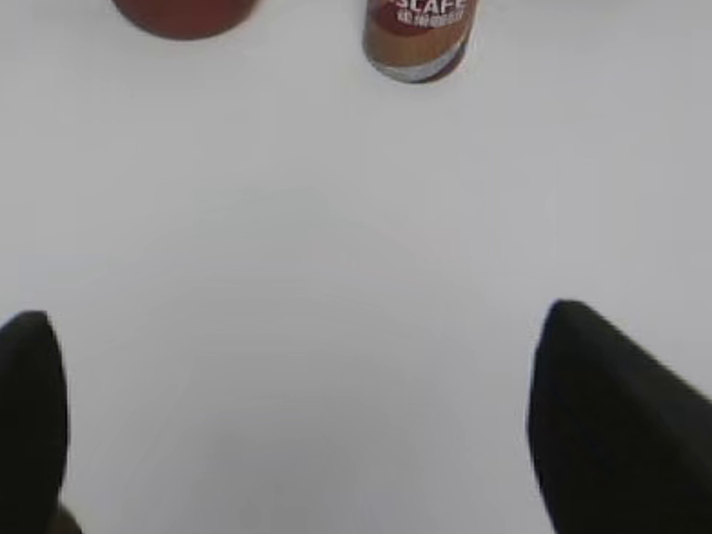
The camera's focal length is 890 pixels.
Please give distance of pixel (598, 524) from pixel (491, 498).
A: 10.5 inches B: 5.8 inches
A: 10.5 inches
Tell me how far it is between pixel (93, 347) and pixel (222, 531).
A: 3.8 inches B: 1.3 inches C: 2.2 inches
A: 3.8 inches
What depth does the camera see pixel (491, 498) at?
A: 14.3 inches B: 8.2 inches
A: 14.3 inches
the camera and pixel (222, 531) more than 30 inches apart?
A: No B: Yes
A: No
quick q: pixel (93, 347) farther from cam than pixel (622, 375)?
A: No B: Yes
B: Yes
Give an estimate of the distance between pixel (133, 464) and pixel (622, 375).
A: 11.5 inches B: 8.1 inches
A: 11.5 inches
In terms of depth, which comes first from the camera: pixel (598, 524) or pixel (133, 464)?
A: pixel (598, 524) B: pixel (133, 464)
A: pixel (598, 524)
